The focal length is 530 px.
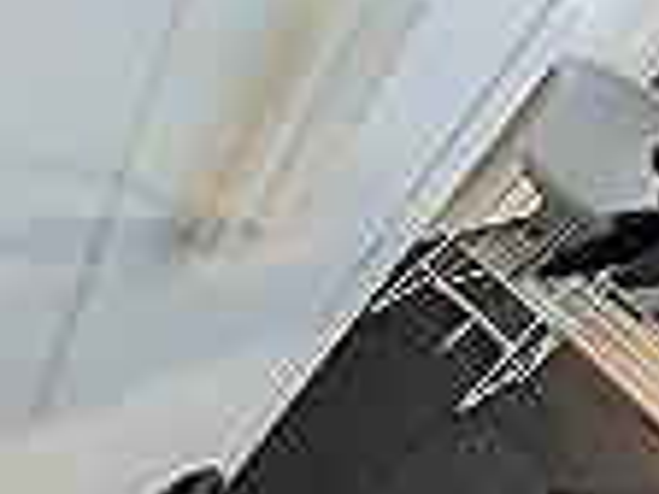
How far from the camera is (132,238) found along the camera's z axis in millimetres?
356

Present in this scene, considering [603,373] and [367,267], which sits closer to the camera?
[367,267]

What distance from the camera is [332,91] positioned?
0.359m

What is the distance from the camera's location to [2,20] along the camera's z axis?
0.709 ft

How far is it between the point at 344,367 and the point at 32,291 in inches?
61.07

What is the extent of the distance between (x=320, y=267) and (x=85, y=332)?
0.947 ft

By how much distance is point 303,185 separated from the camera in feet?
1.312

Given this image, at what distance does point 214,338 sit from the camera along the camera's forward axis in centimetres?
55.7

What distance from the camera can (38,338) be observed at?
364 mm

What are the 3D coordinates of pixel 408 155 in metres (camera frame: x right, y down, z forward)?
(0.081, -0.094, 0.566)

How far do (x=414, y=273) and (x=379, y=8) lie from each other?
2.302 m

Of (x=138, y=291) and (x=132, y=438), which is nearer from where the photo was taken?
(x=138, y=291)

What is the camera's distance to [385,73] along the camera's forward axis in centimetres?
35.8

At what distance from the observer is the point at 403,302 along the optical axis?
2349 mm

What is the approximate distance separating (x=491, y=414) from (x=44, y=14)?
206.2 centimetres

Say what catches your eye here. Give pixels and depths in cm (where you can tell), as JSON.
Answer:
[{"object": "handles", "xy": [303, 108]}, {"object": "white chair", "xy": [597, 138], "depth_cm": 167.9}]

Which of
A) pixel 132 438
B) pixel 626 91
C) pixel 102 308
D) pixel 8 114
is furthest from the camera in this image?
pixel 626 91

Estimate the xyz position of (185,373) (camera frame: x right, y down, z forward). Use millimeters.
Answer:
(-160, 141, 569)
